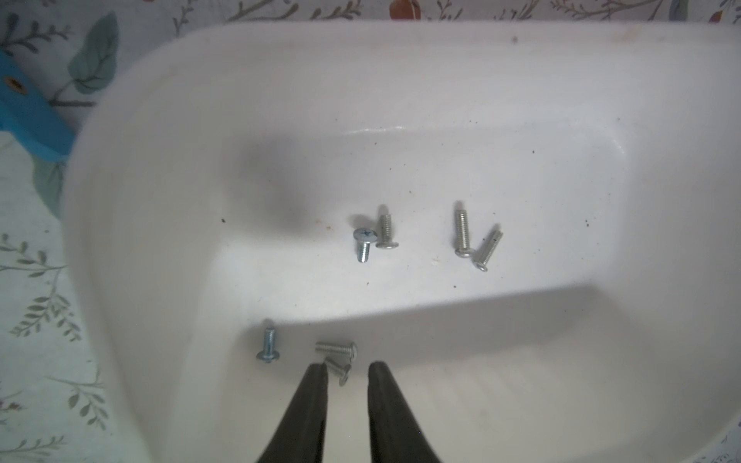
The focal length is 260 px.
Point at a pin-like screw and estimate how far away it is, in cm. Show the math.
Pixel: (482, 259)
Edge pixels: (479, 268), (495, 230)
Size in the image = √((495 − 479)² + (268 − 230)²) = 41 px
True size ≈ 2.1 cm
Depth = focal length × true size ÷ size in the image = 260 × 2.1 ÷ 41 = 13.3 cm
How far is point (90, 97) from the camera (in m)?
0.11
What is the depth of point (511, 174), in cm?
12.6
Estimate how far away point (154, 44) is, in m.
0.10
